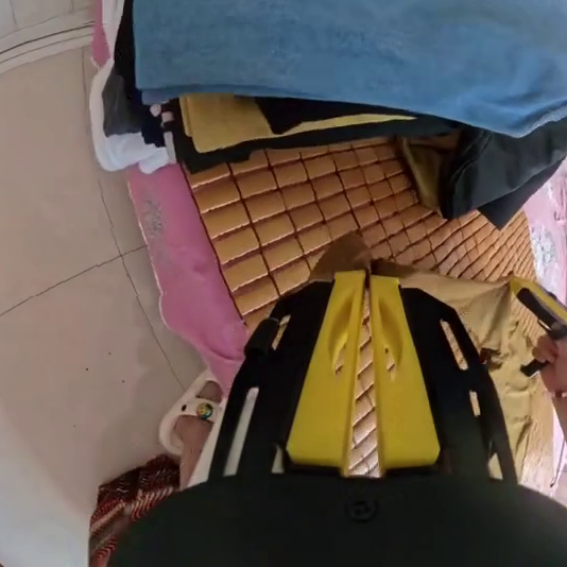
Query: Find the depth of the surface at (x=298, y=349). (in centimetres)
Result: The surface at (x=298, y=349) sits about 8.7 centimetres away.
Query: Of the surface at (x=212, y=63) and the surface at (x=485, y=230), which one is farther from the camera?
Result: Looks like the surface at (x=485, y=230).
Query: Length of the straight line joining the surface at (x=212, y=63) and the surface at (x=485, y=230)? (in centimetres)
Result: I get 54.3 centimetres.
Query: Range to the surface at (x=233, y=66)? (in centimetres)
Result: The depth is 9.2 centimetres.
